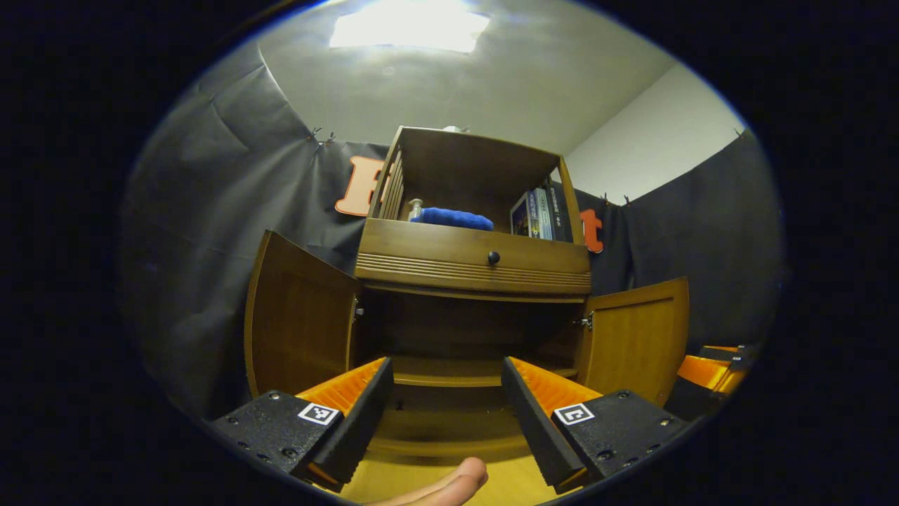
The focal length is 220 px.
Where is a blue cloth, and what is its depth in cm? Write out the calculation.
Pixel: (441, 216)
Opposite edges: (421, 214), (492, 223)
Size in the image = √((492 - 421)² + (223 - 214)²) = 72 px
Real size ≈ 16.8 cm
Distance from the camera = focal length · real size / size in the image = 220 · 16.8 / 72 = 51.3 cm
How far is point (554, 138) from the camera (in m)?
2.101
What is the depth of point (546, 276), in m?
0.452
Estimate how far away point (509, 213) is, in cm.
85.6
